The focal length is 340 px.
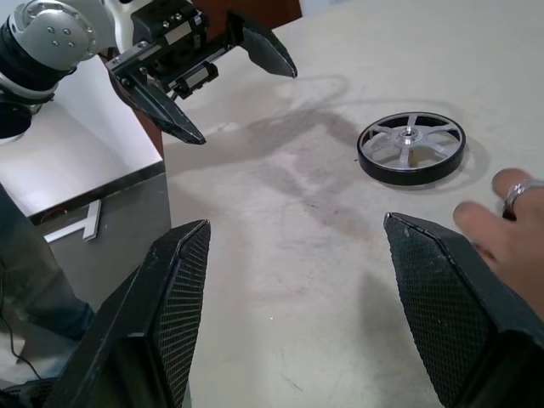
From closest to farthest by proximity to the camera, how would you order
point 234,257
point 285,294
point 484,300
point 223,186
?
point 484,300 → point 285,294 → point 234,257 → point 223,186

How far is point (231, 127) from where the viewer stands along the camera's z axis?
42.0 cm

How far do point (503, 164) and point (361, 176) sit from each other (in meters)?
0.106

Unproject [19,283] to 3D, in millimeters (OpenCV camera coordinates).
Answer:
(-583, 189, 779)

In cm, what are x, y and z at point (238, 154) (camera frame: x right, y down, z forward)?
(-3.2, -5.4, 36.9)

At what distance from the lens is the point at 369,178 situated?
11.29 inches

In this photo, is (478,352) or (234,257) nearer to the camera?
(478,352)

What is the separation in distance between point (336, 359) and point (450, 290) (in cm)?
13.5

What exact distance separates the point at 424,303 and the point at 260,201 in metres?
0.229

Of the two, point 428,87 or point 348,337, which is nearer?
point 348,337

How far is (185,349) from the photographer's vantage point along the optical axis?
0.075m

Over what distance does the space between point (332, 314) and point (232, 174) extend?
186 millimetres

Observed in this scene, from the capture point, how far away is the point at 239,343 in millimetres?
209

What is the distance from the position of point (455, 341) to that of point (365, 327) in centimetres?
13.5

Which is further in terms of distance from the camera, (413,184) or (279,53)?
(413,184)

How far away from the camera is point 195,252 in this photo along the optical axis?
0.086 metres

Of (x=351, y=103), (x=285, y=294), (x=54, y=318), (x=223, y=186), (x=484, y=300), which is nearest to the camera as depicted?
(x=484, y=300)

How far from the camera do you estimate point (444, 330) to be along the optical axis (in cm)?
7.1

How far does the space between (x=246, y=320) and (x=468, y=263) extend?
17.3 centimetres

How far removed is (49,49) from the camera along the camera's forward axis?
0.258 metres

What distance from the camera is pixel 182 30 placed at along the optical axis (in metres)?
0.224

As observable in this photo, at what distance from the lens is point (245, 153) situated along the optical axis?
0.367 m

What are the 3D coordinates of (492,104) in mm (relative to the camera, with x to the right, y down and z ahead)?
(210, -92, 310)
